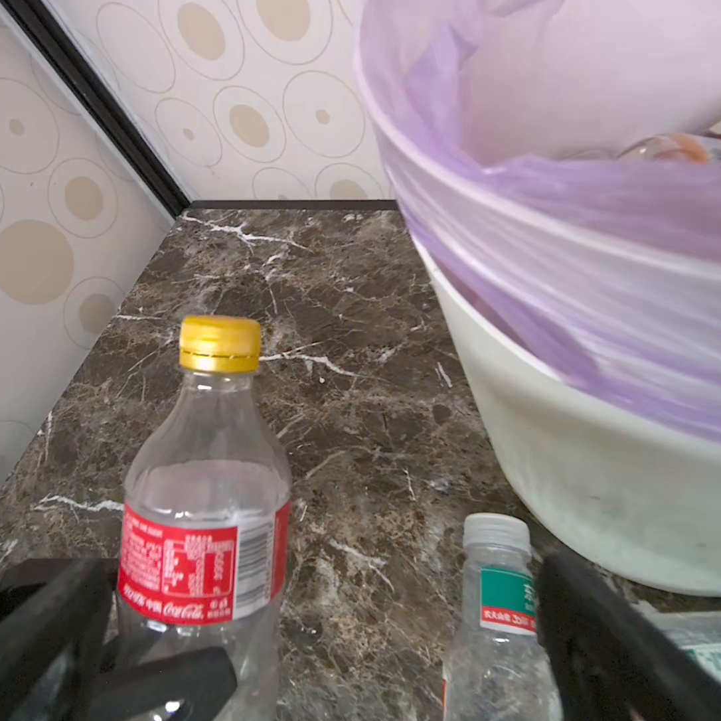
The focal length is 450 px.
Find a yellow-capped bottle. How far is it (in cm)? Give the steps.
Location: (206, 480)
Opposite edges: (124, 515), (287, 525)
Size in the image = sqrt((287 - 124)**2 + (525 - 515)**2) = 163 px
Physical size ~ 5.6 cm
Distance = focal length * physical size / size in the image = 450 * 5.6 / 163 = 15.5 cm
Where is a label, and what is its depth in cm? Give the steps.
Location: (198, 576)
Opposite edges: (120, 566), (286, 563)
Size in the image = sqrt((286 - 120)**2 + (566 - 563)**2) = 166 px
Physical size ~ 5.7 cm
Distance = focal length * physical size / size in the image = 450 * 5.7 / 166 = 15.5 cm
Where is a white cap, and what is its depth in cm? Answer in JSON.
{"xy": [490, 530], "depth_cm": 27.8}
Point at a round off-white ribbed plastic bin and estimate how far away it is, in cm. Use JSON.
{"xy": [693, 516], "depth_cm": 13.5}
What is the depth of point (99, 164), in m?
0.660
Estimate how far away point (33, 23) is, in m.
0.541
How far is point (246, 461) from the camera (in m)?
0.154
